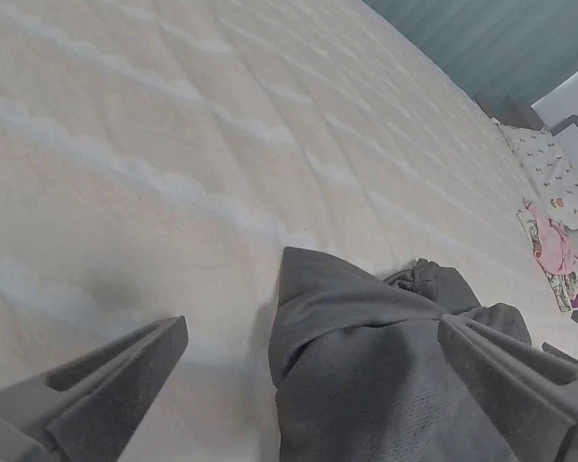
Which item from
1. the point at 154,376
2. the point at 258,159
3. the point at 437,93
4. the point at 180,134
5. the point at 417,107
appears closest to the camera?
the point at 154,376

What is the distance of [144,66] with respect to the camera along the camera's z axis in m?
0.166

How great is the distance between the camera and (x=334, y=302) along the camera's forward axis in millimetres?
141

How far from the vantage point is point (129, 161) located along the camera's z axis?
138 millimetres

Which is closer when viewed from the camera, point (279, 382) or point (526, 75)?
point (279, 382)

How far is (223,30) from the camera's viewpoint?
0.227 meters

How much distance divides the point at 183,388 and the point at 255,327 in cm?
4.6

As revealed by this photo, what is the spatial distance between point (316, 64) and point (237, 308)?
0.993ft

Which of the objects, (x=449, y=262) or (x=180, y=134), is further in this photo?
(x=449, y=262)

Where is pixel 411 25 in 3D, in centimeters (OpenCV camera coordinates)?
(64.3, -107.2, 111.1)

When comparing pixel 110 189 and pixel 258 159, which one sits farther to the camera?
pixel 258 159

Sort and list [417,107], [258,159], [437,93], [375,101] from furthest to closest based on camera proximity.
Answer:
[437,93], [417,107], [375,101], [258,159]

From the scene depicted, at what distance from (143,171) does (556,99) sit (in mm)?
2256

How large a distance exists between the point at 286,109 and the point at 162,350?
0.675 ft

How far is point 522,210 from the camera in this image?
23.83 inches

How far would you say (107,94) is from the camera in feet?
0.472

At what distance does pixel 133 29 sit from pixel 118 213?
166 millimetres

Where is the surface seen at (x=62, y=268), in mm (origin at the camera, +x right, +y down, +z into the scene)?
(-99, 20, 102)

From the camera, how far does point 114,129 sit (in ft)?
0.456

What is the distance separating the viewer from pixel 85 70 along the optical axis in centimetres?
14.0

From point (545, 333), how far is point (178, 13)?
74.8 cm

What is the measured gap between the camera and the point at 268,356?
13.4cm

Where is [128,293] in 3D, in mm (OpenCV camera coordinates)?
(-72, 29, 115)
